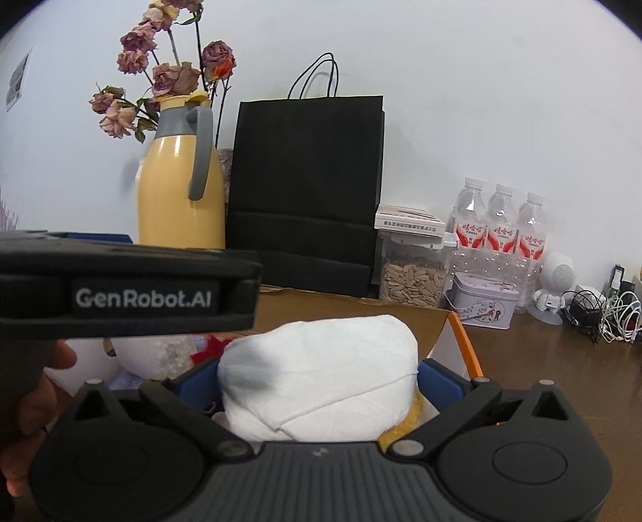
1. Give me the range from the camera to the spot at <153, 73>. Answer in m. Digits only.
0.333
2. Give me the range from the camera to the spot at <332, 160>. Answer in m. Digits only.
0.428
3. Give me the range from the camera to the spot at <395, 125>. Answer in m. Digits only.
0.482
4. Give me the range from the camera to the spot at <200, 315>. Answer in m. Digits only.
0.072
